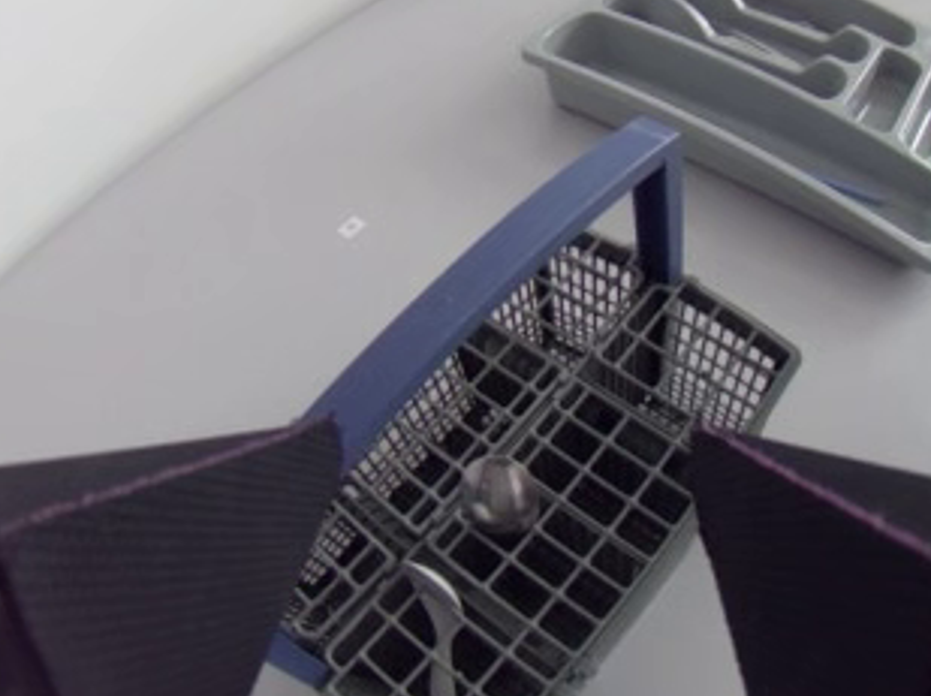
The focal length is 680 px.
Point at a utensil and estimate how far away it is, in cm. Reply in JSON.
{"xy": [501, 492], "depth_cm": 23.3}
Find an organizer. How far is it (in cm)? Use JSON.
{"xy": [555, 363], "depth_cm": 27.4}
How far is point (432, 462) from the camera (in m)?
0.255
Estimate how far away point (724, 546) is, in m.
0.092
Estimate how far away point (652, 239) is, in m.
0.277
